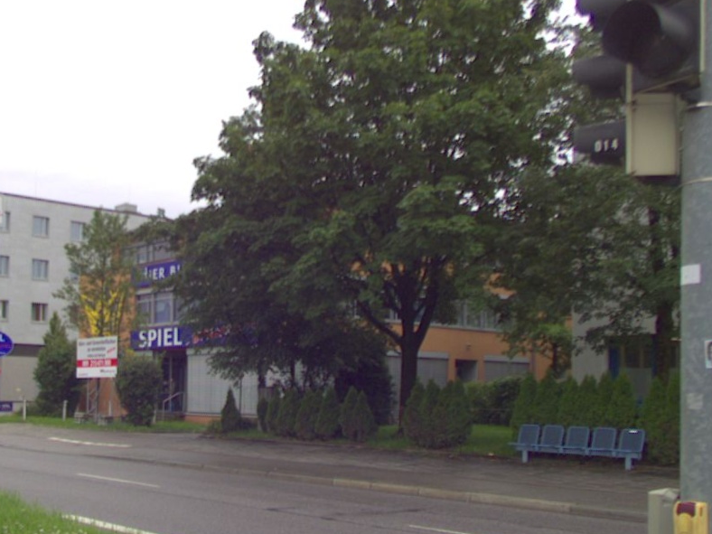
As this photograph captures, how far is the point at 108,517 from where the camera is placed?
10904mm

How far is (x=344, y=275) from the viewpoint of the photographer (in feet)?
74.1

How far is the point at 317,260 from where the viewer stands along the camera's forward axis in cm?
2069

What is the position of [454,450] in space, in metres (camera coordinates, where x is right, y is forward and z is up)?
(2.24, 21.57, -4.16)

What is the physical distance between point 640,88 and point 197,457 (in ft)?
63.1

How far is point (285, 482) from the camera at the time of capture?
17439 millimetres

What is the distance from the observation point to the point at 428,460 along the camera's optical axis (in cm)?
2084

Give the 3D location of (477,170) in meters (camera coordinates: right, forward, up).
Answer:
(2.71, 22.49, 2.14)

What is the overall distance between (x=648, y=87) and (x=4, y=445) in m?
26.8

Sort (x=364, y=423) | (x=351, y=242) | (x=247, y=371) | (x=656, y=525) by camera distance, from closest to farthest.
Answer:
(x=656, y=525), (x=351, y=242), (x=364, y=423), (x=247, y=371)

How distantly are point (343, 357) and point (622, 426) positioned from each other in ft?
37.0

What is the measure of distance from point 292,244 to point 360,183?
3.21m

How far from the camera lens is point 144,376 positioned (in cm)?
3186

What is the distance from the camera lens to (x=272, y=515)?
11.9 m

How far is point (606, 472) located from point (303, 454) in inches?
308

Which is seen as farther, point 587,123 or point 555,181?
point 555,181

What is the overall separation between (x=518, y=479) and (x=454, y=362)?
2753cm

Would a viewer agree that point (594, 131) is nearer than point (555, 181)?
Yes

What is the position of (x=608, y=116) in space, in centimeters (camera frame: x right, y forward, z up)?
(99, 403, 58)

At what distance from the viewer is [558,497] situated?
1505 cm

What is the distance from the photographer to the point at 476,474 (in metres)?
18.3

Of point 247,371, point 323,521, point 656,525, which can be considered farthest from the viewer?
point 247,371

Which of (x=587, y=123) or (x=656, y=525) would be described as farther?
(x=656, y=525)
